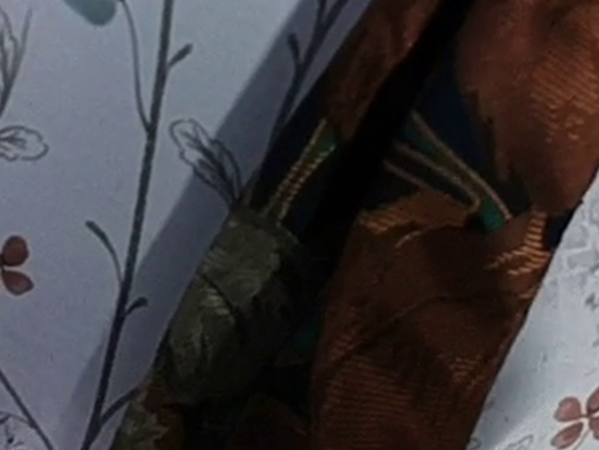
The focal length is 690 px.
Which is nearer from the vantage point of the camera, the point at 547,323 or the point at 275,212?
the point at 275,212

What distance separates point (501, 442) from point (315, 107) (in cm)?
7.2

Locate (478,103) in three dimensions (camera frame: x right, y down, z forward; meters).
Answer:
(0.020, -0.013, 0.075)

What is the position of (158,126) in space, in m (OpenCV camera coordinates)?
(-0.019, -0.013, 0.092)

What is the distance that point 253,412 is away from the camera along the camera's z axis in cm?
9.8

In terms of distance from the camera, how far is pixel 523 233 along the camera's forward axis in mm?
80

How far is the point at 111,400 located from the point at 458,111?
0.241 ft

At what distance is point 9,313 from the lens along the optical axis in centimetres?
10.3

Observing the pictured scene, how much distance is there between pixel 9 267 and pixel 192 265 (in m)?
0.029

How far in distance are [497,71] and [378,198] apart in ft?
0.066

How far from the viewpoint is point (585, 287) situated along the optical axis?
104 millimetres

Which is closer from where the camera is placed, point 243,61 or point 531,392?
point 243,61

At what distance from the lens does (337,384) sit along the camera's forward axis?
0.273 ft

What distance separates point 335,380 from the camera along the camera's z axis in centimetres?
8.3

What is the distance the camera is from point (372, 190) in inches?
3.15

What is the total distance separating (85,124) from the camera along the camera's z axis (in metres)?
0.091

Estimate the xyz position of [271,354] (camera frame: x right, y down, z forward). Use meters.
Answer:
(-0.004, 0.017, 0.091)

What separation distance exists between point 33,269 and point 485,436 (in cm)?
8.1

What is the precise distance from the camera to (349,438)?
83 mm

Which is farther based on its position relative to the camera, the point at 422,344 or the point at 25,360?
the point at 25,360

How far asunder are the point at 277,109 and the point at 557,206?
3.9 centimetres
